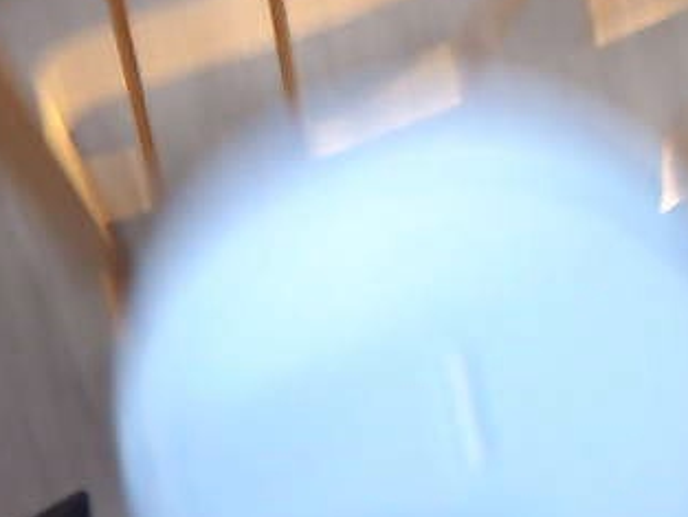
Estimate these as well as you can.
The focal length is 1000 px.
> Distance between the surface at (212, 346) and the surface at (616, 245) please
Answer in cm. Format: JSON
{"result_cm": 3.6}
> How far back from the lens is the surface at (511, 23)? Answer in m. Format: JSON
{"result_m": 0.265}
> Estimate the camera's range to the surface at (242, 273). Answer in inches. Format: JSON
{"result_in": 3.3}
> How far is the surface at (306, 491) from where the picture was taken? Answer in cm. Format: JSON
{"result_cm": 9.3}
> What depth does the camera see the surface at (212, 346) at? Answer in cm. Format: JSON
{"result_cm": 8.6}
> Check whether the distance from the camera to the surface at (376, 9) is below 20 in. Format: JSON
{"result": true}
